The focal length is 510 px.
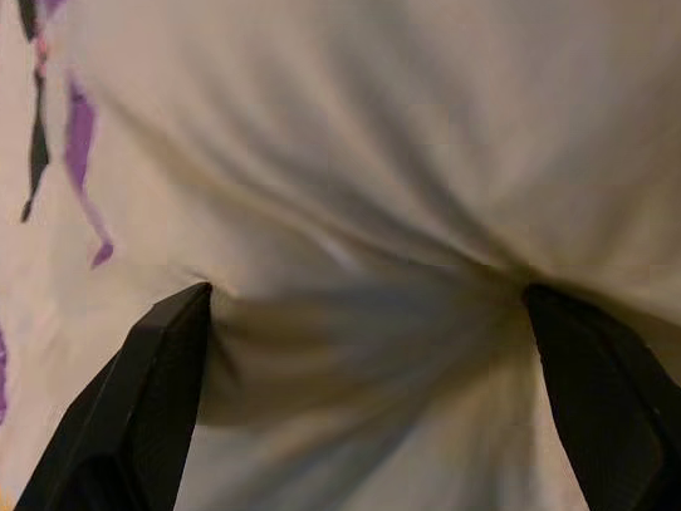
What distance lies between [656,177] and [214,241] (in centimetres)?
7.2

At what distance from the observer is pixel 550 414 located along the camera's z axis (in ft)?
0.347

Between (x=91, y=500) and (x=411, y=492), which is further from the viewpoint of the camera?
(x=411, y=492)

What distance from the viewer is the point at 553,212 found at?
7.6cm

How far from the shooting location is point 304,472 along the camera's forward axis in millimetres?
106

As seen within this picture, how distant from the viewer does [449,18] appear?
63 mm

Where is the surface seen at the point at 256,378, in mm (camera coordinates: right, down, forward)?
(-17, 24, 101)

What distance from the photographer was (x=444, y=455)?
0.110 meters

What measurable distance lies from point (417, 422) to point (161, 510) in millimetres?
55

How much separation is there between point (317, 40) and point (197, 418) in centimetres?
7.6

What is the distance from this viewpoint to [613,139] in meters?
0.065

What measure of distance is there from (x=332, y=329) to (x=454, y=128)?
0.045 meters

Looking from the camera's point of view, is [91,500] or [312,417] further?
[312,417]

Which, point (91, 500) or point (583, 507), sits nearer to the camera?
point (91, 500)

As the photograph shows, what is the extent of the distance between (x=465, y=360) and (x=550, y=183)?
0.158ft

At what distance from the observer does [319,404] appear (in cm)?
10.4

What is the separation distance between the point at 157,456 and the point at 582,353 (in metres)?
0.071

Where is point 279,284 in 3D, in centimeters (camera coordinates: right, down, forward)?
(-1.1, 0.5, 9.4)

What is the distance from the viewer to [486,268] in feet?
0.311

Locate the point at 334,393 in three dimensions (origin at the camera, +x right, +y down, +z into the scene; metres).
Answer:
(-0.001, 0.028, 0.104)

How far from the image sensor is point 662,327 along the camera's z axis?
0.089 m
